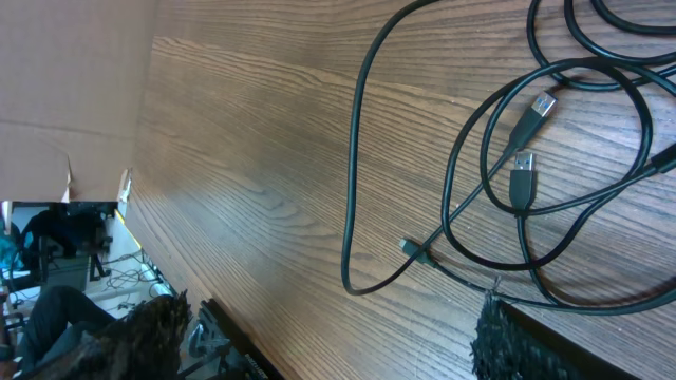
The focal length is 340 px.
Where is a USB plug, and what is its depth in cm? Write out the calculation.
Location: (522, 175)
Endpoints: (521, 209), (525, 152)
Apparent size = √((525 − 521)² + (209 − 152)²) = 57 px
Physical size ≈ 4.2 cm
Depth = focal length × physical size ÷ apparent size = 340 × 4.2 ÷ 57 = 25.1 cm
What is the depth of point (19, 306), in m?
2.197
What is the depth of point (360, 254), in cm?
35.0
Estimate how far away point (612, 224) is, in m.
0.219
